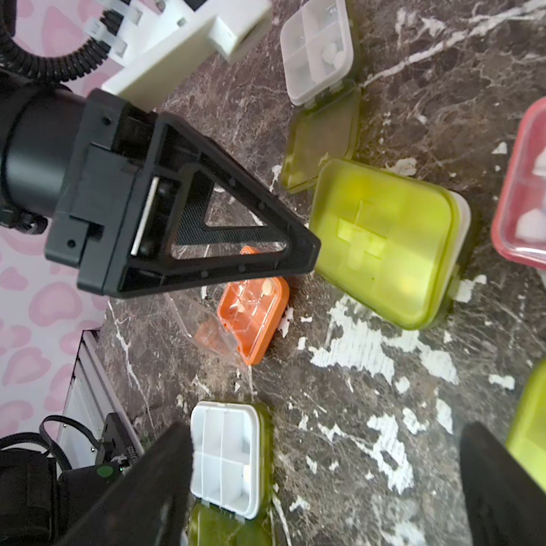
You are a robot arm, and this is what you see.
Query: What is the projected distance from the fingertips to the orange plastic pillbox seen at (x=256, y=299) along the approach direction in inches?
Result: 7.0 inches
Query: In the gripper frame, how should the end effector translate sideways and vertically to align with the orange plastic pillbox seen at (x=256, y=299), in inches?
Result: 2.1 inches left and 3.6 inches down
